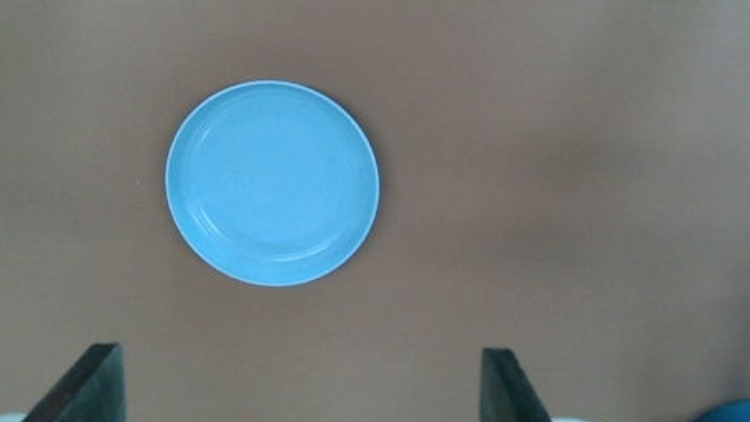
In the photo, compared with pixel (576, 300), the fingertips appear lower.
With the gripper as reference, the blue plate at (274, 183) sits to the left.
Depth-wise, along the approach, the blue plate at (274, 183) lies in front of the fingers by 41.8 cm.
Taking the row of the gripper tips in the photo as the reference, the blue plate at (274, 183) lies above it.
